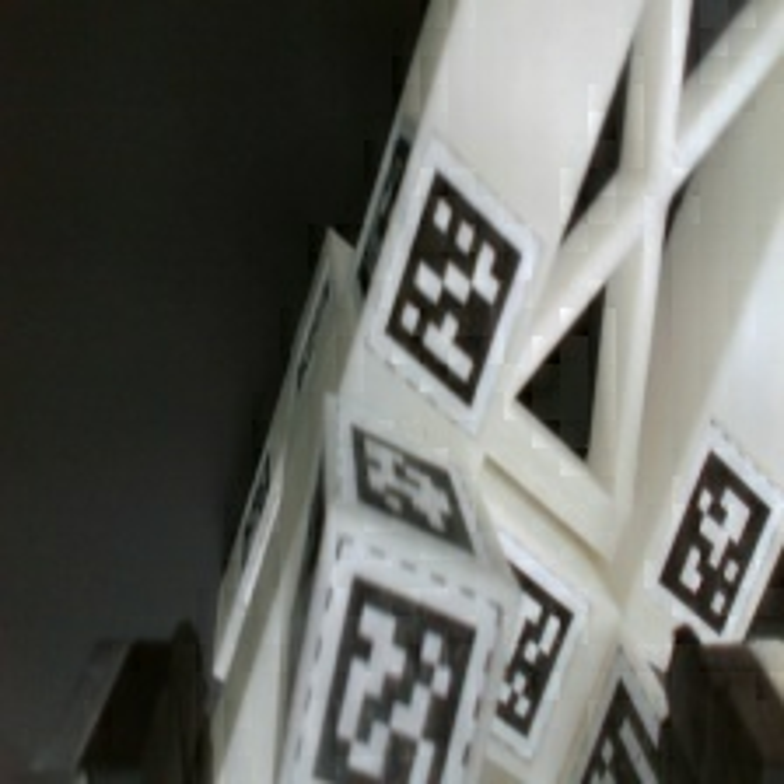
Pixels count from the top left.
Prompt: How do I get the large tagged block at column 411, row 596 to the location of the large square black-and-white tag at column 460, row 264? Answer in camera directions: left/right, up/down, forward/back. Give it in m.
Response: 0.010 right / 0.030 up / 0.023 forward

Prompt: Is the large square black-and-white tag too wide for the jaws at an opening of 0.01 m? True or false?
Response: True

